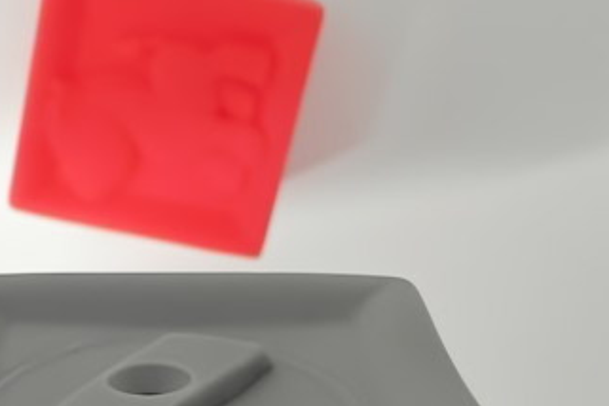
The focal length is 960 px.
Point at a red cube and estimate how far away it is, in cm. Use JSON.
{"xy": [169, 65], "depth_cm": 18.9}
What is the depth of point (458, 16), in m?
0.236
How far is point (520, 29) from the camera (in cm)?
23.7
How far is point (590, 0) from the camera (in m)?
0.235
